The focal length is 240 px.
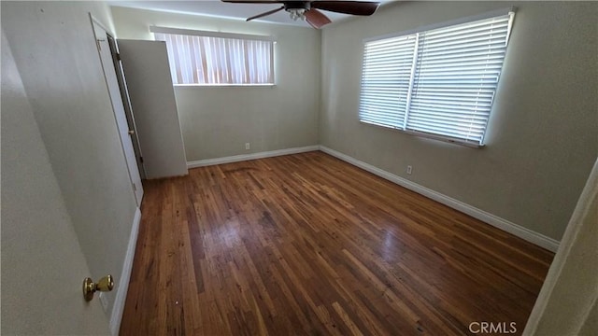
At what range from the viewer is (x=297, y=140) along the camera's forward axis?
5055mm

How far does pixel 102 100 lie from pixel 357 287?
98.7 inches

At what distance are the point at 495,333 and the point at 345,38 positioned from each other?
414 cm

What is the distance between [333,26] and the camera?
13.9 feet

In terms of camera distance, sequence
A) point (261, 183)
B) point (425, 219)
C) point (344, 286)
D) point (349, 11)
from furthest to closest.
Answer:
point (261, 183), point (425, 219), point (349, 11), point (344, 286)

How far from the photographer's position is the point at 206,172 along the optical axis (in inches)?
158

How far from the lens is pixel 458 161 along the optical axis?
2.71m

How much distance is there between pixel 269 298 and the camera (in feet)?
5.42

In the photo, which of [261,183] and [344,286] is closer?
[344,286]

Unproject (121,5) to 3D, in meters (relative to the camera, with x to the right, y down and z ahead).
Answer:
(-2.34, -2.16, 3.15)

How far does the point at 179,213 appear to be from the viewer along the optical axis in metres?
2.73

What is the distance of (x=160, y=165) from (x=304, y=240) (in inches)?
106

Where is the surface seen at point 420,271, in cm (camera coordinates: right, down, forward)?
(97, 82, 188)

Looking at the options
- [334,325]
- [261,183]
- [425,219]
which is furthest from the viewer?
[261,183]

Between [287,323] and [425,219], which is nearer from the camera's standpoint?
[287,323]

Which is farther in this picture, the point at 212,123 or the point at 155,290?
the point at 212,123

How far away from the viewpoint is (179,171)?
12.4ft

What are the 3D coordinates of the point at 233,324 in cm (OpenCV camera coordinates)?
(-41, 97, 148)

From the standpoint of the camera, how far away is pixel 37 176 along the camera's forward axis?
50cm

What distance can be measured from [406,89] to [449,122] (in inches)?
30.2

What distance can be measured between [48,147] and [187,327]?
122cm

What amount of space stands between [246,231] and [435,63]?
111 inches

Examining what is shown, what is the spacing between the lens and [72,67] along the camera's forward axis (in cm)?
144
